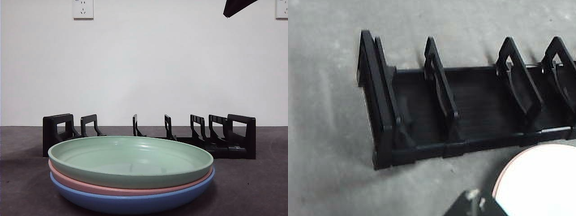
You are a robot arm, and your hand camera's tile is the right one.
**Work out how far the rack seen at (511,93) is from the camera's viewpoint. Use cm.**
45.7 centimeters

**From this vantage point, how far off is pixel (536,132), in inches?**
16.8 inches

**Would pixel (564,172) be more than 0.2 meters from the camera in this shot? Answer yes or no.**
yes

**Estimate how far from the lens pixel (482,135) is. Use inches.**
16.9 inches

